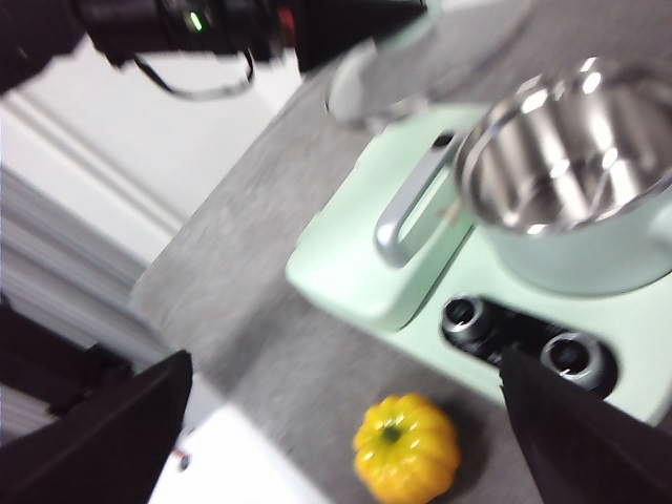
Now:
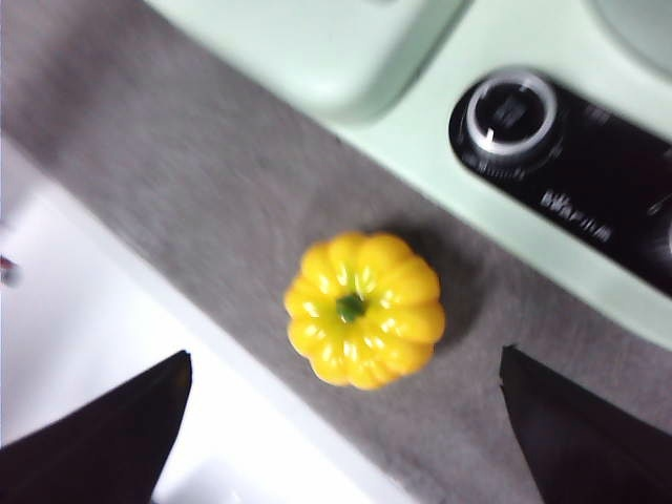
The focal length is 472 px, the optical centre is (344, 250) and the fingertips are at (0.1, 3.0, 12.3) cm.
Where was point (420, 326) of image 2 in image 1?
[433, 444]
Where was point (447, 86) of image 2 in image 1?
[439, 307]
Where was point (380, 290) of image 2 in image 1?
[408, 421]
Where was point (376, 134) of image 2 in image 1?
[402, 334]
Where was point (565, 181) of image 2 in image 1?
[500, 346]
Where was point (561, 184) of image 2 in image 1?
[498, 348]
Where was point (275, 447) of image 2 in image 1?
out of view
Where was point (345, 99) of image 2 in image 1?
[383, 312]
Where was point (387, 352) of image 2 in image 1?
[414, 465]
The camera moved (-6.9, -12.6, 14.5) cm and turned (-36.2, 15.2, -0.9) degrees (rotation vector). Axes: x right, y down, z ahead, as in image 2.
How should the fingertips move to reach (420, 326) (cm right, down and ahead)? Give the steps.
Match in image 1: (433, 444)
Lens distortion: small
With the camera's turn undone = (433, 444) rotated by (36.2, -15.2, 0.9) degrees = (301, 132)
Disparity in y = 132 − 326 = -194 px
Pixels from centre = 132 − 250 = -118 px
Depth = (focal length × move down − pixels from centre × move ahead) / disparity = (472 × (-12.6) − (-118) × 14.5) / (-194) = (-5947.2 − (-1711)) / (-194) = -4236.2 / (-194) = 21.8 cm
Right of the camera = (x − centre x) × depth / focal length = (420 − 344) × 21.8 / 472 = 3.5 cm
Down from the camera = (y − centre y) × depth / focal length = (326 − 250) × 21.8 / 472 = 3.5 cm
Offset = (right, down, depth) − fingertips = (3.5, 3.5, 21.8) − (0.1, 3.0, 12.3) = (3.4, 0.5, 9.5) cm
Between the fingers? no
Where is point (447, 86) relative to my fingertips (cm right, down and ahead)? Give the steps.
Match in image 1: (439, 307)
Lens distortion: small
With the camera's turn undone = (439, 307) rotated by (36.2, -15.2, 0.9) degrees = (314, -14)
Disparity in x = 314 − 447 = -133 px
Pixels from centre = 314 − 344 = -30 px
Depth = (focal length × move right − pixels from centre × move ahead) / disparity = (472 × (-6.9) − (-30) × 14.5) / (-133) = (-3256.8 − (-435)) / (-133) = -2821.8 / (-133) = 21.2 cm
Right of the camera = (x − centre x) × depth / focal length = (447 − 344) × 21.2 / 472 = 4.6 cm
Down from the camera = (y − centre y) × depth / focal length = (86 − 250) × 21.2 / 472 = -7.4 cm
Offset = (right, down, depth) − fingertips = (4.6, -7.4, 21.2) − (0.1, 3.0, 12.3) = (4.5, -10.4, 8.9) cm
Between the fingers? no
